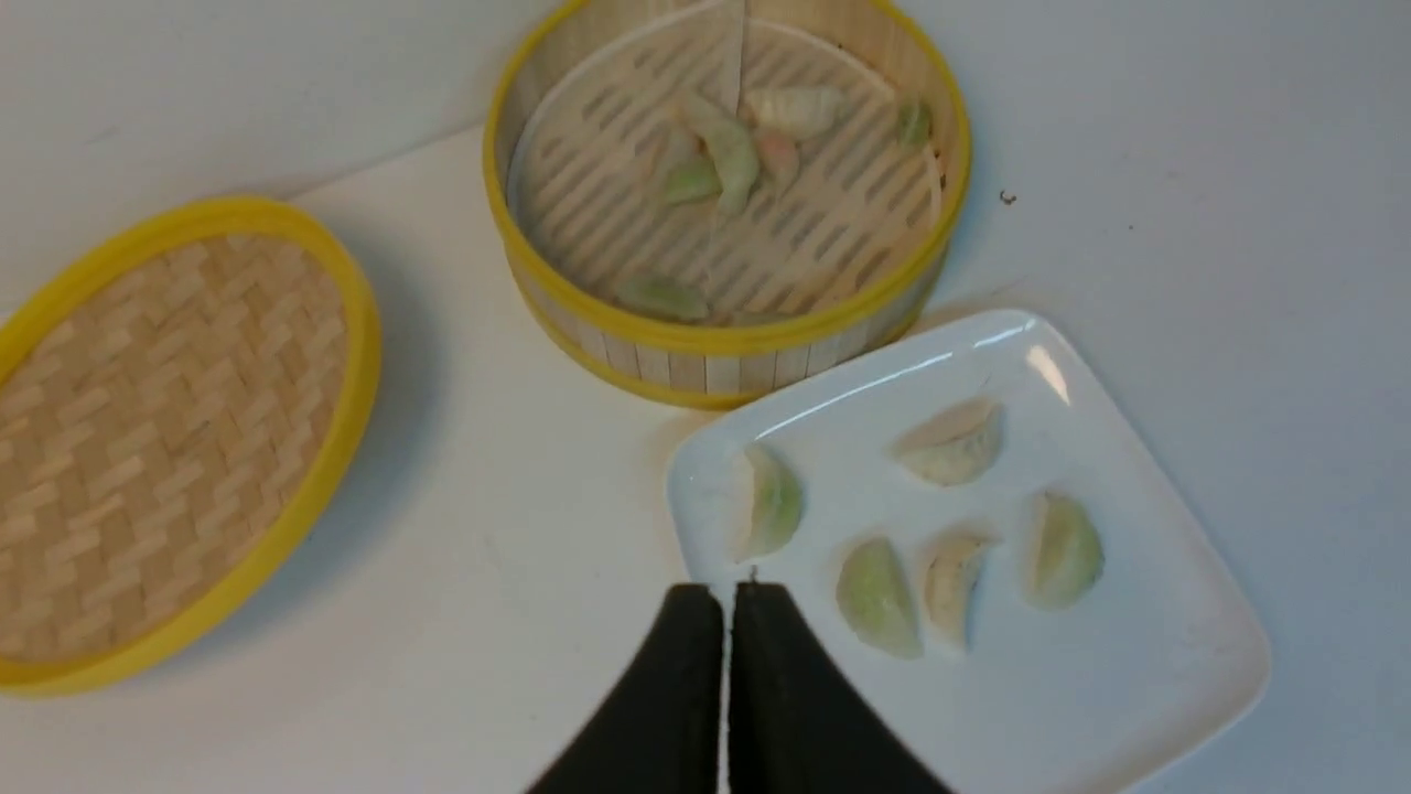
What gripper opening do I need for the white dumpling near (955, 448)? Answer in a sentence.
A gripper closing on the white dumpling near (955, 448) needs an opening of about 39 millimeters.
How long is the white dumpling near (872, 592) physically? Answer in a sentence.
The longest side of the white dumpling near (872, 592) is approximately 53 millimeters.
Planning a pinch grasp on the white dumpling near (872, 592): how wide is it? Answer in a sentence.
Measured across, the white dumpling near (872, 592) comes to 34 millimeters.
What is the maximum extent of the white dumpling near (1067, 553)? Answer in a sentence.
At full length, the white dumpling near (1067, 553) measures close to 54 millimeters.
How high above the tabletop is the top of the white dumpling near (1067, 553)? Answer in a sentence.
The top of the white dumpling near (1067, 553) is 17 millimeters above the tabletop.
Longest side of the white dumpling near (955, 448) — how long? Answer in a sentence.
The span of the white dumpling near (955, 448) along its longest direction is 56 millimeters.
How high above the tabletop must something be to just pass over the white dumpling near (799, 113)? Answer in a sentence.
The top of the white dumpling near (799, 113) is 52 millimeters above the tabletop.
